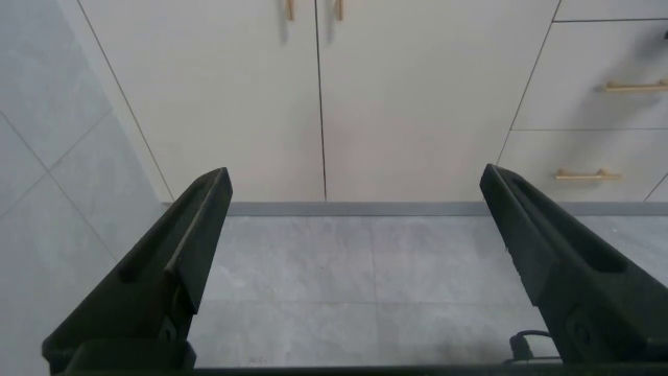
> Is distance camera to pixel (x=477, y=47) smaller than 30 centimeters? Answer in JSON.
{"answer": false}
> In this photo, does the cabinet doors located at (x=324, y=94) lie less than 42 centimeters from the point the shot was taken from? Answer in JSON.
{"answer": false}
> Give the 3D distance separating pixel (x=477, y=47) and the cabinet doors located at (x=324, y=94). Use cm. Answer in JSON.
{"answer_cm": 30.1}
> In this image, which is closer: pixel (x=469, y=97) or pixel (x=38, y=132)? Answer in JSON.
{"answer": "pixel (x=38, y=132)"}
